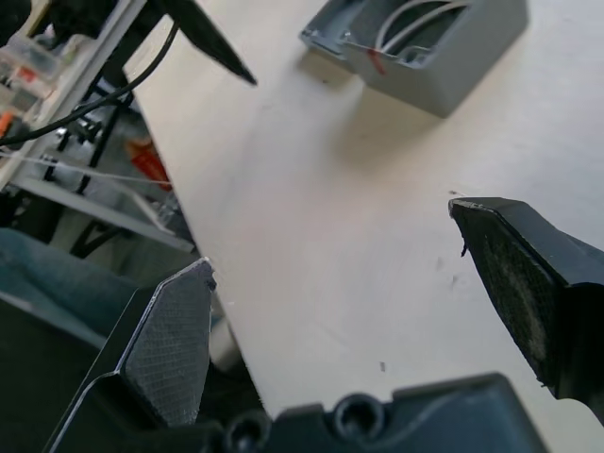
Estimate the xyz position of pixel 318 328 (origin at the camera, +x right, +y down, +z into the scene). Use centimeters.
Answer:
(0.8, 5.3, 18.9)

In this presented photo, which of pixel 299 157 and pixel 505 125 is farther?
pixel 299 157

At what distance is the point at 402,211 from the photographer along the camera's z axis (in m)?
0.186

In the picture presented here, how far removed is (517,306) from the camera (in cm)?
7.6

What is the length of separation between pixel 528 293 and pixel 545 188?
0.102 meters

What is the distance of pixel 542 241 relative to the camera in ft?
0.221

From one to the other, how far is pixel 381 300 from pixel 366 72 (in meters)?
0.142

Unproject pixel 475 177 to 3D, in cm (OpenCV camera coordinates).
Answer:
(8.0, -2.2, 17.0)

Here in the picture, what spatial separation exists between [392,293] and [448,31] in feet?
0.411

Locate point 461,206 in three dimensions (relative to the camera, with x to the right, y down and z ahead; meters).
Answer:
(0.042, -0.005, 0.098)

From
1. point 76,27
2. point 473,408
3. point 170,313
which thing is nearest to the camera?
point 473,408

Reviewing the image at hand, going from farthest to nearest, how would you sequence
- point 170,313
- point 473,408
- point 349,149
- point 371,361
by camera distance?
point 349,149 > point 371,361 > point 170,313 > point 473,408

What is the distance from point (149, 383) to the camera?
68 millimetres

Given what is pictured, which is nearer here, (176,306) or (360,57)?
(176,306)

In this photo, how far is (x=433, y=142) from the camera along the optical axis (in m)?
0.193

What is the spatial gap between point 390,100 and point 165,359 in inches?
7.95

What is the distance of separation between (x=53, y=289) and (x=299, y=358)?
60.1cm

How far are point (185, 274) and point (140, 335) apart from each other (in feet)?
0.086

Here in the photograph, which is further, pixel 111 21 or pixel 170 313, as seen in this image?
pixel 111 21

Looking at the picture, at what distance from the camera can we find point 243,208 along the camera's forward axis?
0.272 m

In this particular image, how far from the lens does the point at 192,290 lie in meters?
0.095

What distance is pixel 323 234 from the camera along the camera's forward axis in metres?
0.216

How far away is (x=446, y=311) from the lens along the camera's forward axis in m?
0.150
